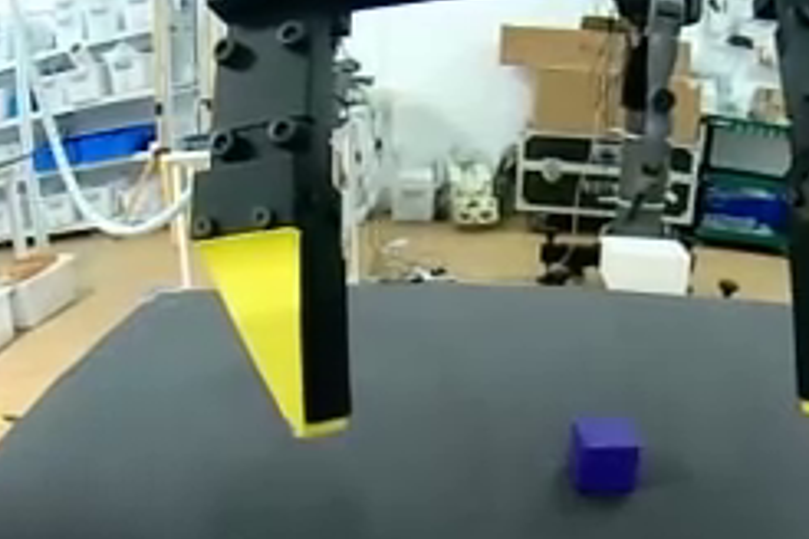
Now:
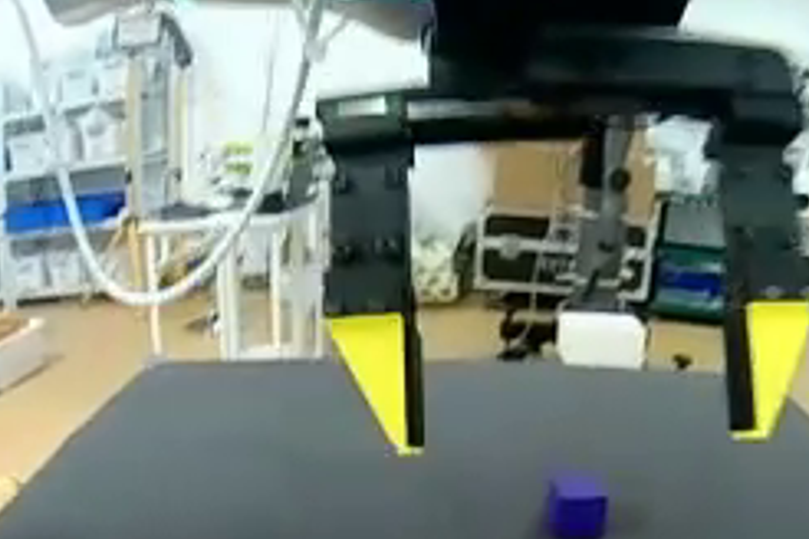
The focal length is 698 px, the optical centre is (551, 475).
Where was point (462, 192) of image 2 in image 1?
[500, 114]
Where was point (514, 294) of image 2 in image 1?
[556, 216]
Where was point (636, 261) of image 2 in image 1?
[681, 184]
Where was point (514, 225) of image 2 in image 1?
[555, 147]
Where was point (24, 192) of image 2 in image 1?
[52, 130]
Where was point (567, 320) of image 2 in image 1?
[610, 243]
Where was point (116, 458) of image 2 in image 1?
[107, 402]
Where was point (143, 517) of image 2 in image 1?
[127, 468]
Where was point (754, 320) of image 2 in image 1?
out of view
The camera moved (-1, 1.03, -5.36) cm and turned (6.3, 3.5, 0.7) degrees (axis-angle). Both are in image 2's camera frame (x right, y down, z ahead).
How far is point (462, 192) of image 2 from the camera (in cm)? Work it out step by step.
Match in image 1: (500, 114)
Lens distortion: too large to triangulate
Depth by eye ≈ 401.0 cm
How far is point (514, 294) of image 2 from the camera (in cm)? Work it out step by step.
Match in image 1: (556, 216)
Lens distortion: too large to triangulate
Depth by eye ≈ 370.6 cm
